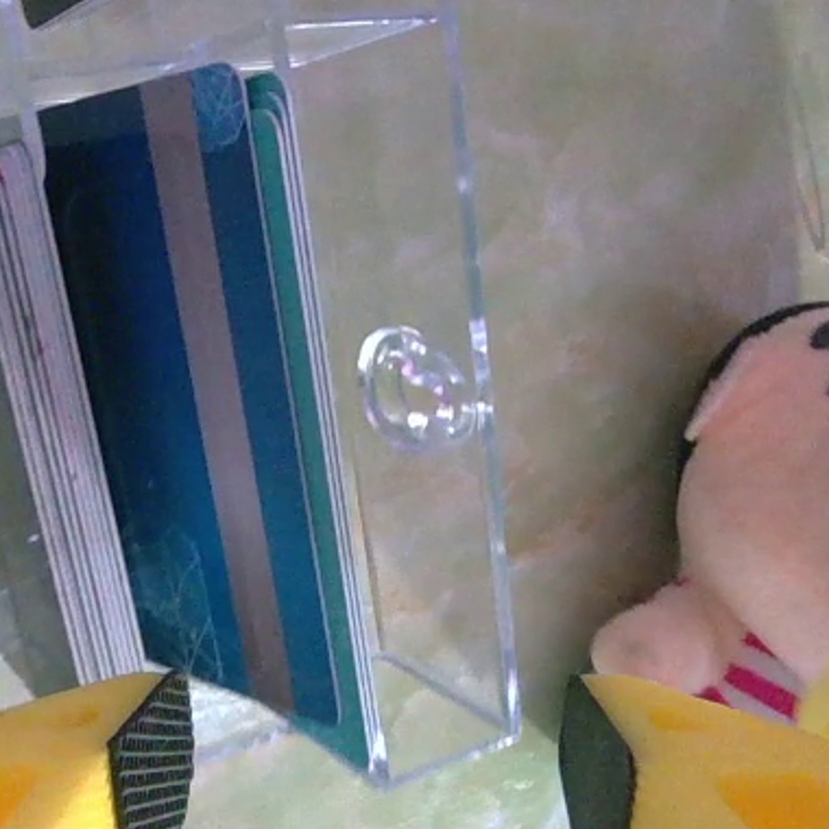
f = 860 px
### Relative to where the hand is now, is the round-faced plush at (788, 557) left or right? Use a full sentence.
Aligning the TCP with the round-faced plush at (788, 557) requires a shift to the right.

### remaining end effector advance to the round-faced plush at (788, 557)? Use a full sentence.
The fingertips would draw even with the round-faced plush at (788, 557) after a forward move of 3.7 inches.

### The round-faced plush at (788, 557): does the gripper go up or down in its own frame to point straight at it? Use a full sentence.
To aim directly at the round-faced plush at (788, 557), the end effector must shift, in its own frame, down.

